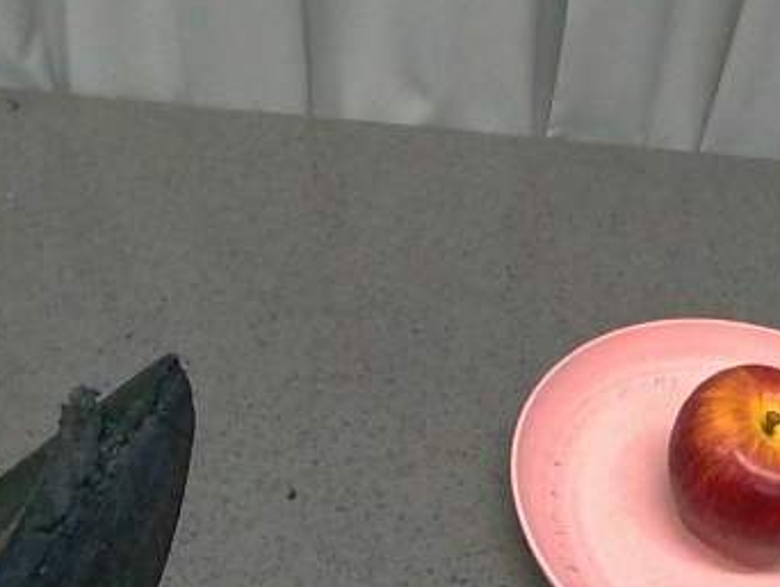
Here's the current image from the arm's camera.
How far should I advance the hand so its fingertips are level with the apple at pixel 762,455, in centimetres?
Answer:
20.4 centimetres
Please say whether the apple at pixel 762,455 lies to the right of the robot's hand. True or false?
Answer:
true
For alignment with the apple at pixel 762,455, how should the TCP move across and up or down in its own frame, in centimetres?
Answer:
10.9 centimetres to the right, then 20.9 centimetres down
